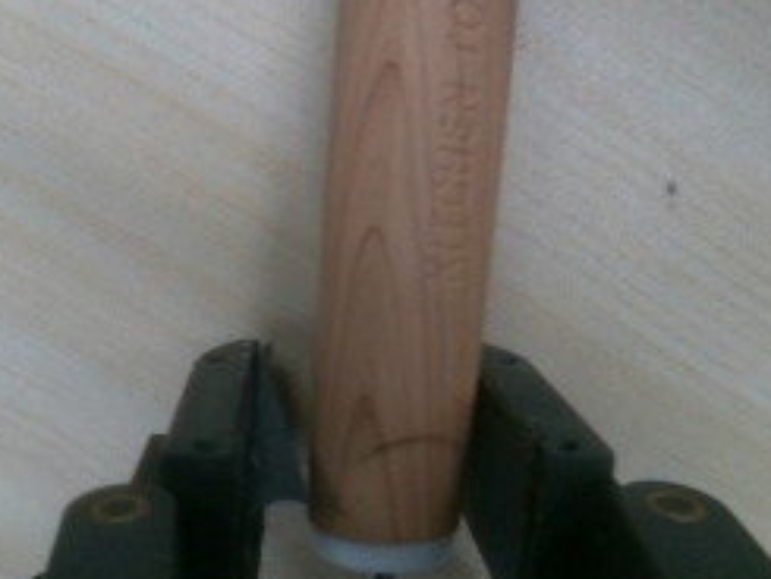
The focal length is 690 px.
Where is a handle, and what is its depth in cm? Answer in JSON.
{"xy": [423, 20], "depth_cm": 7.3}
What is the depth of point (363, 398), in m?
0.082
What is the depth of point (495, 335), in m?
0.114
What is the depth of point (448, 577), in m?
0.124
